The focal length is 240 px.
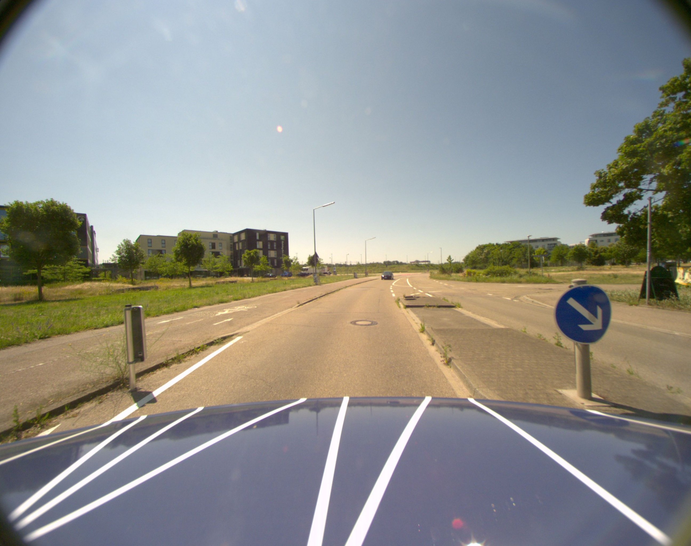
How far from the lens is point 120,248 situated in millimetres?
34610

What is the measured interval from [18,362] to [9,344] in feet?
3.31

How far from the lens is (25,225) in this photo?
1669cm

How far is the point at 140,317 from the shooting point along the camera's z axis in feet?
27.2

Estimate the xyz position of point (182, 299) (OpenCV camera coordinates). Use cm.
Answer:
(-994, 143, 1468)

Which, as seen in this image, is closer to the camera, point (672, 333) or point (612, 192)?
point (672, 333)

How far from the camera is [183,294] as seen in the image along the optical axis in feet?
58.7

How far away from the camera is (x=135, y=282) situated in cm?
3282

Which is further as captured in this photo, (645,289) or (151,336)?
(645,289)

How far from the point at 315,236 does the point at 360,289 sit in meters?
8.47

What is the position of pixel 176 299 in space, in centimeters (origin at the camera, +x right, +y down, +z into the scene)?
(-1049, 147, 1493)

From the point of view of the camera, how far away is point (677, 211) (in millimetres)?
11002

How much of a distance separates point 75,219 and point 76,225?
391mm

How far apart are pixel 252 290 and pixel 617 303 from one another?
20.5 m

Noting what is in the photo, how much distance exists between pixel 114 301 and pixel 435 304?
60.8 feet

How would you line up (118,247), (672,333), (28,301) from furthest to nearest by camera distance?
(118,247), (28,301), (672,333)

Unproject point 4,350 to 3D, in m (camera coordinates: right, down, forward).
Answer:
(-7.06, 1.54, 5.00)

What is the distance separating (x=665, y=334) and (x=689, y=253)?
31.7ft

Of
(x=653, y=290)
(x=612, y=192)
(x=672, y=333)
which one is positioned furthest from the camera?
(x=612, y=192)

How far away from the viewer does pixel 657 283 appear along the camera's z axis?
786 centimetres

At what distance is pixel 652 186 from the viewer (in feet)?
38.6

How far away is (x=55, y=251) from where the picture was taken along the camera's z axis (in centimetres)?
1615
